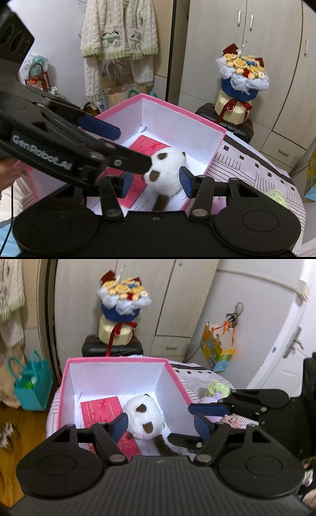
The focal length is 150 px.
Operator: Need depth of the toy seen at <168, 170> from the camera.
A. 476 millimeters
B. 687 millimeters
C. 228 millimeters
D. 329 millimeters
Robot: C
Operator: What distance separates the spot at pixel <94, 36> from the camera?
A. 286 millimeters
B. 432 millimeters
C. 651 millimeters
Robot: C
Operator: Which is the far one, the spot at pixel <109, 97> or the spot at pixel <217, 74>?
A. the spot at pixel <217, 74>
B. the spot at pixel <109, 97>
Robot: B
